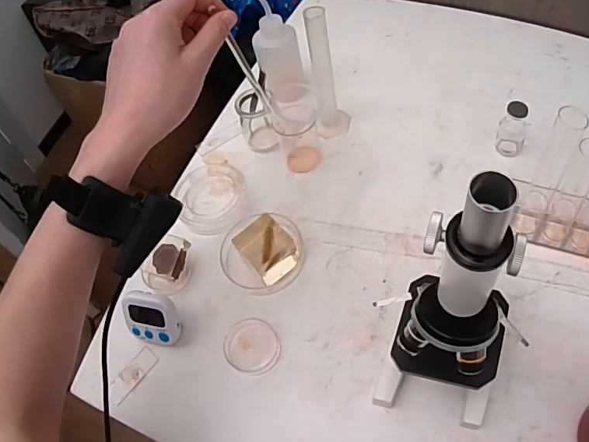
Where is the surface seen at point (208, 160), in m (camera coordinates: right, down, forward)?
(-0.119, -0.083, 0.651)

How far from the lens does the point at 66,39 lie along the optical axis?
4.126 feet

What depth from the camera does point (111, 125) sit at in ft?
1.053

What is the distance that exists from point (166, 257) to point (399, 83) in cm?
41.3

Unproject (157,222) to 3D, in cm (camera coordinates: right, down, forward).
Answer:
(-10.7, 0.1, 36.1)

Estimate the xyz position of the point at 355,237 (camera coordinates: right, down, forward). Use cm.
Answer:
(7.0, 1.9, 54.6)

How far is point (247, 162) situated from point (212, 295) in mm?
193

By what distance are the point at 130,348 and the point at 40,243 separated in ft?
0.798

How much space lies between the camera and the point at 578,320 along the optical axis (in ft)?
1.442

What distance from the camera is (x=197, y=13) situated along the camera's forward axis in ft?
1.242

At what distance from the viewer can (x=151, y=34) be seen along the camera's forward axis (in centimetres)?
32.6

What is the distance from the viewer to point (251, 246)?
51.5 cm

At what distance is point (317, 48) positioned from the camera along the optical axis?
54.9cm

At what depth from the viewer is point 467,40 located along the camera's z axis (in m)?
0.711

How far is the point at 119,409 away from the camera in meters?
0.481
